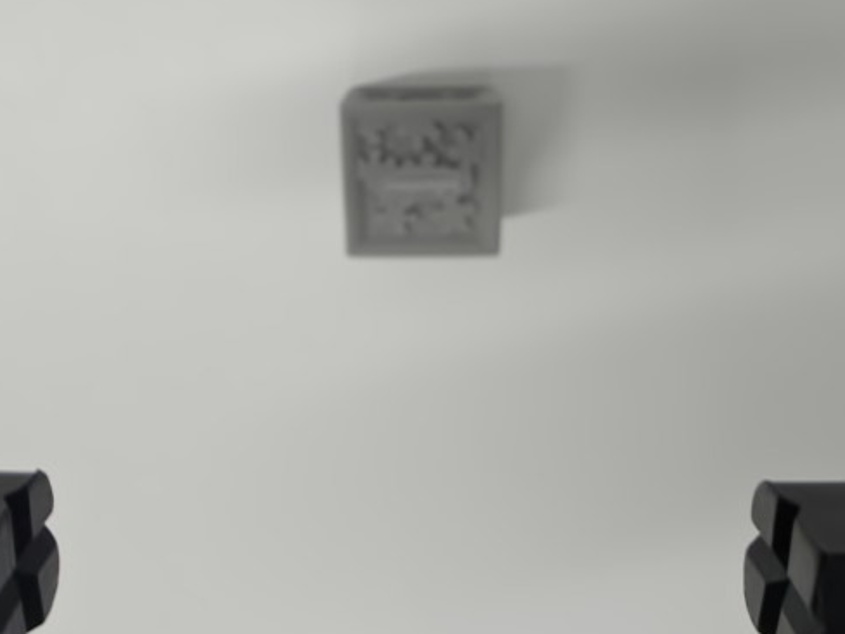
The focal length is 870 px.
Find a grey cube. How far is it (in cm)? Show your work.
Pixel: (423, 144)
Endpoints: (345, 169), (499, 169)
Size in pixels = 499 - 345 = 154 px
Real size: about 5.3 cm
Distance = focal length * real size / size in pixels = 870 * 5.3 / 154 = 29.9 cm
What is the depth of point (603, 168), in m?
0.351
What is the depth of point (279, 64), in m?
0.341
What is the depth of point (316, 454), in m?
0.390
